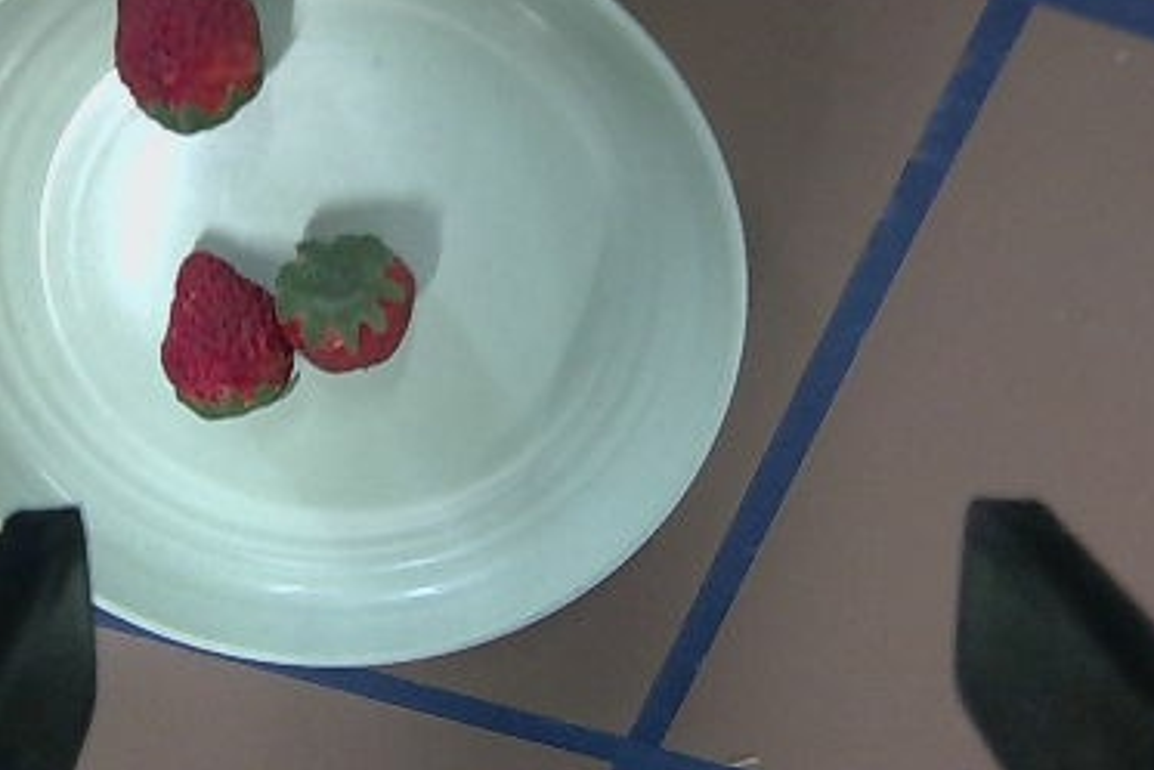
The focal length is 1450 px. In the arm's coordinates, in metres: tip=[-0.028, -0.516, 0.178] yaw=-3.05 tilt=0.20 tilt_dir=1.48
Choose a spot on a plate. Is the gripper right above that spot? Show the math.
Plate: at (459, 103)
Spot straight below the gripper: (513, 50)
Offset right in the picture ≈ -0.012 m
Offset up in the picture ≈ -0.014 m
Picture right, in the arm's axes = (cos(yaw), sin(yaw)) = (cos(-3.05), sin(-3.05)) = (-0.996, -0.091)
Picture up, in the arm's axes = (-sin(yaw), cos(yaw)) = (0.091, -0.996)
Move = offset right · picture right + offset up · picture up = -0.012 · (-0.996, -0.091) + (-0.014) · (0.091, -0.996) = (0.011, 0.015) m
Target = tip + move = (-0.028, -0.516) + (0.011, 0.015) = (-0.017, -0.501) m
Distance to move = √(0.011² + 0.015²) = 0.019 m
Lined up (within 0.02 m)? 0.019 < 0.02, so yes
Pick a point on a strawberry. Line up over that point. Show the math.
Strawberry: at (190, 32)
Spot straight below the gripper: (513, 50)
Offset right in the picture ≈ -0.066 m
Offset up in the picture ≈ 0.010 m
Picture right, in the arm's axes = (cos(yaw), sin(yaw)) = (cos(-3.05), sin(-3.05)) = (-0.996, -0.091)
Picture up, in the arm's axes = (-sin(yaw), cos(yaw)) = (0.091, -0.996)
Move = offset right · picture right + offset up · picture up = -0.066 · (-0.996, -0.091) + 0.010 · (0.091, -0.996) = (0.067, -0.004) m
Target = tip + move = (-0.028, -0.516) + (0.067, -0.004) = (0.039, -0.520) m
Distance to move = √(0.067² + (-0.004)²) = 0.067 m
Already lined up (within 0.02 m)? 0.067 ≥ 0.02, so no
